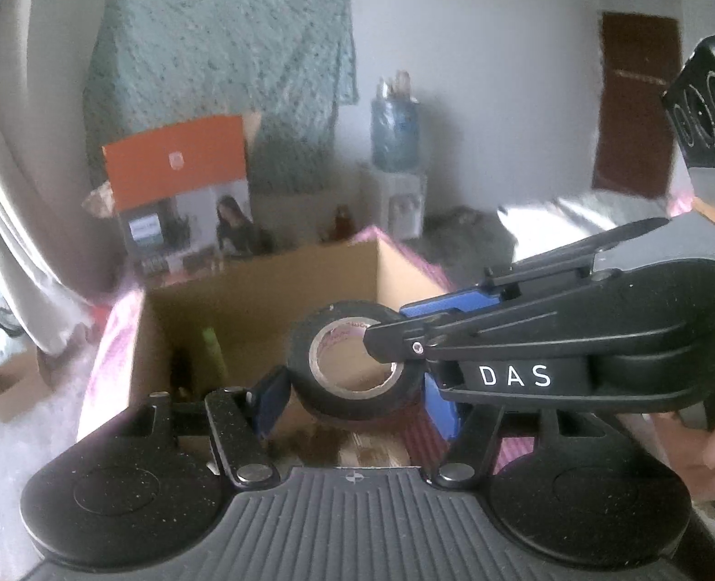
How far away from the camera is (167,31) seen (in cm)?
103.7

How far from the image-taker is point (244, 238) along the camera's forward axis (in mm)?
1078

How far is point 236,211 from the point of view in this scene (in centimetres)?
101.9

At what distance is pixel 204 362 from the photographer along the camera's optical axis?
393 millimetres

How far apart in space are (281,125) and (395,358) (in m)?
1.641

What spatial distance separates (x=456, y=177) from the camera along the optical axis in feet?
6.496

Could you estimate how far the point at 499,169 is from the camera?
2.053 meters

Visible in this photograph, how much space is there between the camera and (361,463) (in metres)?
0.246

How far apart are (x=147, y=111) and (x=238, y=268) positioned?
141.1cm

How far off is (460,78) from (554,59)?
0.937 meters

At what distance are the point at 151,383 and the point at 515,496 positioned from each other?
1.033 ft

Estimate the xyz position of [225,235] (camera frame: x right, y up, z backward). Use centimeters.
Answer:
(-42.5, 17.8, -103.8)

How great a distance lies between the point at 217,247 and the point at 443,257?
3.569ft

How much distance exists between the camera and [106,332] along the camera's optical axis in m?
0.443

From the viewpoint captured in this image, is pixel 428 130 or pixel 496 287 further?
pixel 428 130

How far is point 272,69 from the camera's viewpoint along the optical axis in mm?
1338

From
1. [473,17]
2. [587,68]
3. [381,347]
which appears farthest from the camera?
[587,68]

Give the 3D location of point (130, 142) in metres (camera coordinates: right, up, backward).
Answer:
(-0.626, 0.410, -0.725)

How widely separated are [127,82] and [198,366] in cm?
152.2

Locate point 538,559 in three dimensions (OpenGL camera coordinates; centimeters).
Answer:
(3.0, -4.4, -3.6)

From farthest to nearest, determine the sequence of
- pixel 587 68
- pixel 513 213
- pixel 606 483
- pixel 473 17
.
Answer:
pixel 587 68 → pixel 473 17 → pixel 513 213 → pixel 606 483

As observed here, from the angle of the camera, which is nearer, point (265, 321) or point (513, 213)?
point (265, 321)

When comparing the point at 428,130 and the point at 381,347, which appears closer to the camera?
the point at 381,347
